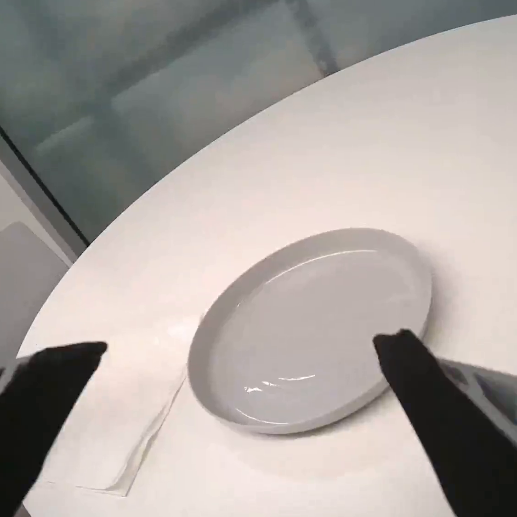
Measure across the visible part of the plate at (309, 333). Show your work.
Real span: about 18.0 cm
Opposite edges: (198, 399), (428, 268)
Span in the image = sqrt((428 - 198)^2 + (399 - 268)^2) = 265 px
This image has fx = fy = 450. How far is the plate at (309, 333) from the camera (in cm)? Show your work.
Distance from the camera = focal length * real span / span in the image = 450 * 18.0 / 265 = 30.6 cm
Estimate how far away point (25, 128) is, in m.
1.26
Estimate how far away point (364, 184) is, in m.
0.46
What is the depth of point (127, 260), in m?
0.64
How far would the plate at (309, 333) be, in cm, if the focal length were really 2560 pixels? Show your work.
Distance from the camera = focal length * real span / span in the image = 2560 * 18.0 / 265 = 173.9 cm
